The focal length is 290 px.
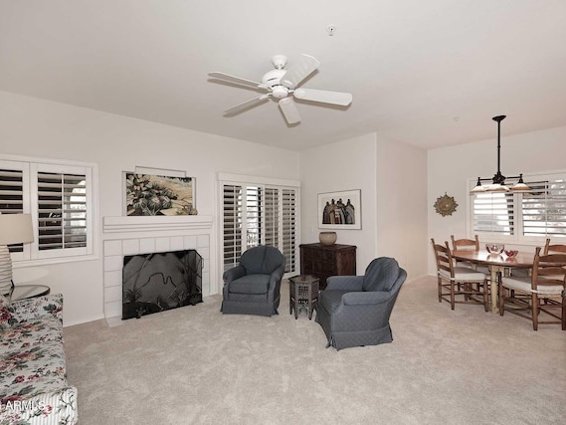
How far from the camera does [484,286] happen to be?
396cm

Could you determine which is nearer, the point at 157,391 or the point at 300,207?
the point at 157,391

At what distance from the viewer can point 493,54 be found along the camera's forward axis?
2437mm

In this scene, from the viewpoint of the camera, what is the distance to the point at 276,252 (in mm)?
4408

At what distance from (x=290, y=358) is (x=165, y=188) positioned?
3125 millimetres

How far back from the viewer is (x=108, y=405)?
7.13ft

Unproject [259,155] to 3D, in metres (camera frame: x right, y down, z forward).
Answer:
(-0.46, -1.11, 5.64)

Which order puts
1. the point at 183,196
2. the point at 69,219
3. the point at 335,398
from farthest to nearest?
the point at 183,196 > the point at 69,219 > the point at 335,398

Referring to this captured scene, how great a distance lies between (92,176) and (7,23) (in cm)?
201

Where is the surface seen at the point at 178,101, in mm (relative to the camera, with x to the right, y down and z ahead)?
(-1265, -1352, 3531)

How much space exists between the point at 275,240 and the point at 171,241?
201 cm

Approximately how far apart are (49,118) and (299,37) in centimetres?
329

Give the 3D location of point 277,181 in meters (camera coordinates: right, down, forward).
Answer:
(-0.12, -0.62, 5.80)

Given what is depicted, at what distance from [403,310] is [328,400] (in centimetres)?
233

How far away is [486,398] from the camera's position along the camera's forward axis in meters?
2.14

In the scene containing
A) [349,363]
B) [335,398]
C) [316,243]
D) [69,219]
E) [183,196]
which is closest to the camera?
[335,398]

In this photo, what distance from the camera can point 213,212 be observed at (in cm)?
498

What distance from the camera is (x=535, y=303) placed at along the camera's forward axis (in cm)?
329

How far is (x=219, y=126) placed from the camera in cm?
456

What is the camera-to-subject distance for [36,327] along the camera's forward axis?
243cm

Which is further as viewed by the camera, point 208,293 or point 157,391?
point 208,293

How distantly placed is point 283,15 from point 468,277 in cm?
409

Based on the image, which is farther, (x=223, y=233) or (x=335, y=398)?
(x=223, y=233)
